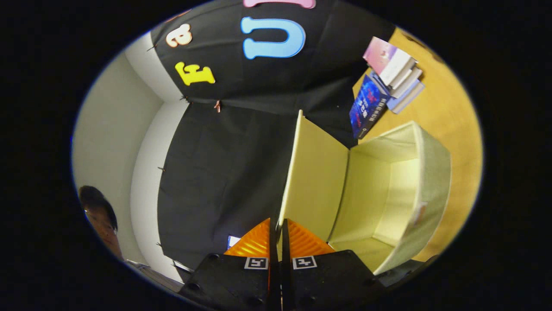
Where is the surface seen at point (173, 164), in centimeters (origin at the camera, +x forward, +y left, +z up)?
(97.4, 91.1, -3.8)

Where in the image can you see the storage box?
(431, 181)

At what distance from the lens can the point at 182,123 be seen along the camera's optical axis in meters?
1.075

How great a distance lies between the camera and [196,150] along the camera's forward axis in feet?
3.292

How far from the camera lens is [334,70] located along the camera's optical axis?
23.41 inches

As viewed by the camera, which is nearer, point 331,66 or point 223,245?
point 331,66

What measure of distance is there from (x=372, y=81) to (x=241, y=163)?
93.0 cm

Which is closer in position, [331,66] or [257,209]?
[331,66]

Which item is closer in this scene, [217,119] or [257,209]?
[257,209]

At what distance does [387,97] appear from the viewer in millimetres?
299

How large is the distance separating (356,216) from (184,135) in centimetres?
134.3

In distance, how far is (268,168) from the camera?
95.9cm

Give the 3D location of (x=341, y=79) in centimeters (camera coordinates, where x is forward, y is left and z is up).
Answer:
(68.3, -39.0, 58.2)

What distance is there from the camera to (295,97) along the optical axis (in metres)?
0.935

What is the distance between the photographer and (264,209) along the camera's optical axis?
89.0cm

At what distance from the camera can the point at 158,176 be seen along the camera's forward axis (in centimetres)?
95.4

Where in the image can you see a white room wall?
[116, 129]

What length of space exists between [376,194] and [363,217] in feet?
0.254

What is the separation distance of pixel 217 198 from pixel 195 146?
514 millimetres
